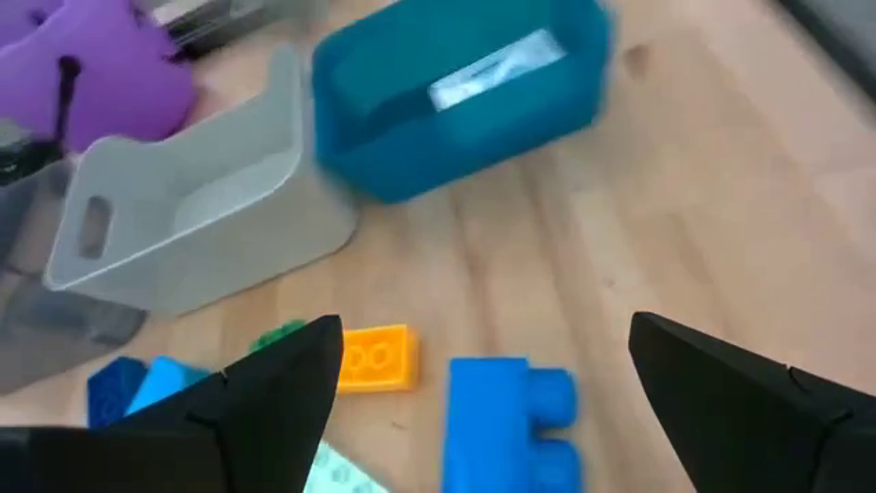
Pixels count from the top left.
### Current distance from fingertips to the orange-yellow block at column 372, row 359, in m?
Estimated at 0.152 m.

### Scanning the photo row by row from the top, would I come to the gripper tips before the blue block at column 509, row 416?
Yes.

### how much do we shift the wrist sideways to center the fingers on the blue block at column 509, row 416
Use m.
I'd say 0.021 m right.

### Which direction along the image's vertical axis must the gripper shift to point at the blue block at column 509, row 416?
Looks like down.

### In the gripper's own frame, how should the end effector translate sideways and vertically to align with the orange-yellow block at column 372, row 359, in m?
The gripper should go 0.049 m left and 0.086 m down.

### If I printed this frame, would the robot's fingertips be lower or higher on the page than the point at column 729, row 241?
In the frame, the robot's fingertips appear lower than the point at column 729, row 241.

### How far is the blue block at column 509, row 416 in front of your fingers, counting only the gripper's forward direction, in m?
0.066 m ahead.

